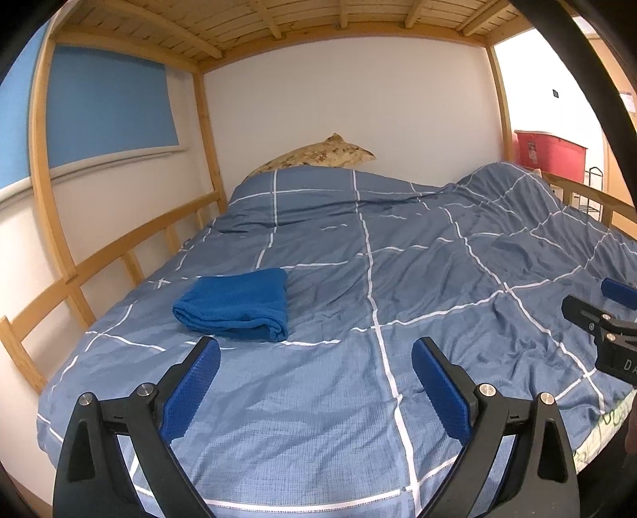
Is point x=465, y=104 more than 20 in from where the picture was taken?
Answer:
yes
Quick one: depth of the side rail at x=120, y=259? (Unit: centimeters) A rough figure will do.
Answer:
Somewhere near 67 cm.
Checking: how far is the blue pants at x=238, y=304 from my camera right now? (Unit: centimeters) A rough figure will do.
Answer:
It's roughly 45 cm from the lens.
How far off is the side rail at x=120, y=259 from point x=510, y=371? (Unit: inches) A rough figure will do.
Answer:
Straight line: 43 in.
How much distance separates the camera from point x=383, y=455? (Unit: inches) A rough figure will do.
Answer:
8 in from the camera.
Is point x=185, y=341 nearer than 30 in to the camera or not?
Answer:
yes
